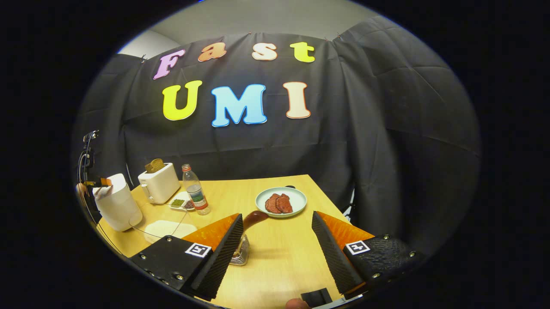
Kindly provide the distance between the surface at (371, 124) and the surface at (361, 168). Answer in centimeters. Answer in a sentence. It's about 29.6 cm.
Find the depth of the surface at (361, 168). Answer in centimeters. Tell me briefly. About 69.5 cm from the camera.
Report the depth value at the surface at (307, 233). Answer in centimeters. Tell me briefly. 35.7 cm, roughly.
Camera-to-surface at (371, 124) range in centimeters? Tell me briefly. About 64.1 cm from the camera.
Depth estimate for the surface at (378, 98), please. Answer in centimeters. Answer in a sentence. Its depth is about 56.7 cm.
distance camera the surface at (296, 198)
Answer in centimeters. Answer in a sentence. I'd say 55.3 cm.
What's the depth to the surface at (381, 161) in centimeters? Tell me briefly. 60.0 cm, roughly.
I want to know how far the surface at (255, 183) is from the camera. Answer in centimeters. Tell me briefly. Maybe 73.7 cm.
